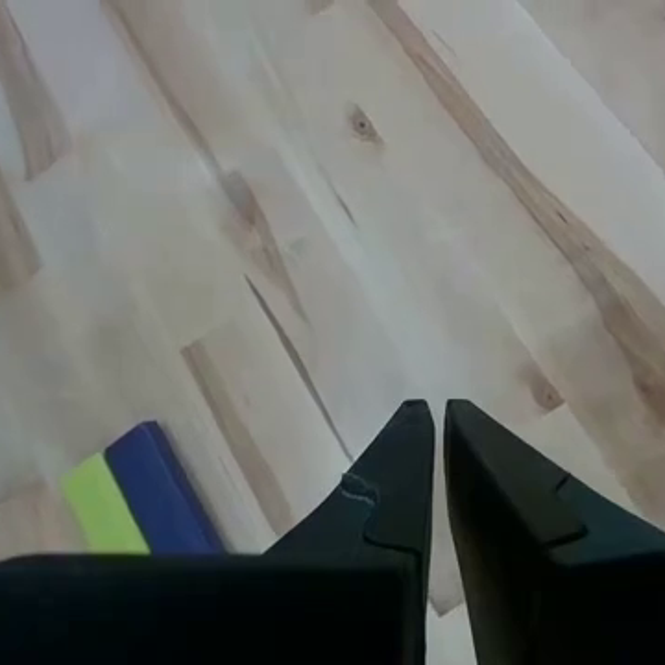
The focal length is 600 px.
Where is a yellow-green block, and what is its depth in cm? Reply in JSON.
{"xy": [91, 490], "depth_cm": 26.0}
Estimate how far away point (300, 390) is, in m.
0.264
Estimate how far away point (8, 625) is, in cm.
3.4
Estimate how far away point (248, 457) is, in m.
0.263
